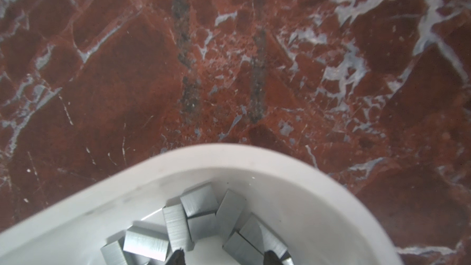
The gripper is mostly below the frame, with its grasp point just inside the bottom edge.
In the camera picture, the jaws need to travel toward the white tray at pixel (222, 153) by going up.
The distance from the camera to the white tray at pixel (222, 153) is 4.6 cm.
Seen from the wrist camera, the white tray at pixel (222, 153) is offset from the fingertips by 0.1 cm right.
